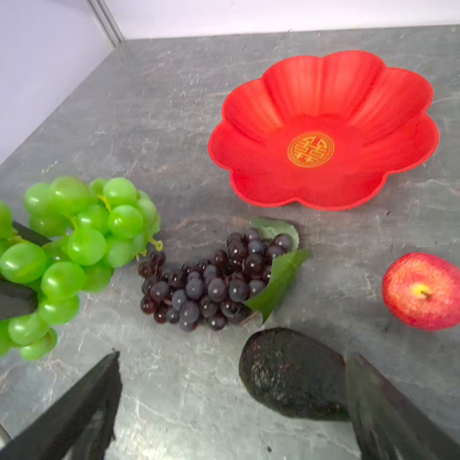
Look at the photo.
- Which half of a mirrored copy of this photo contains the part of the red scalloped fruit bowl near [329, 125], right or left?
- left
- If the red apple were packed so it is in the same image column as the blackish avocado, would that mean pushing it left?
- yes
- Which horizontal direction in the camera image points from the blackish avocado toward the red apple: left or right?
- right
